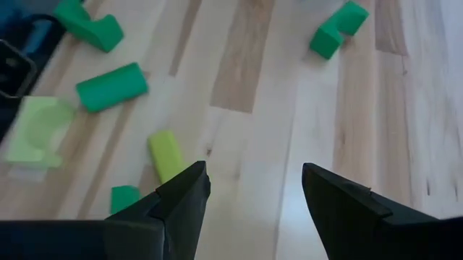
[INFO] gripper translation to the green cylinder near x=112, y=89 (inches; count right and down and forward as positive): [-5.0, -0.6, 5.0]
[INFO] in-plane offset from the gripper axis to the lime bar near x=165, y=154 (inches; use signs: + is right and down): [-2.9, 1.5]
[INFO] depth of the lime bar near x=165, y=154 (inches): 8.4
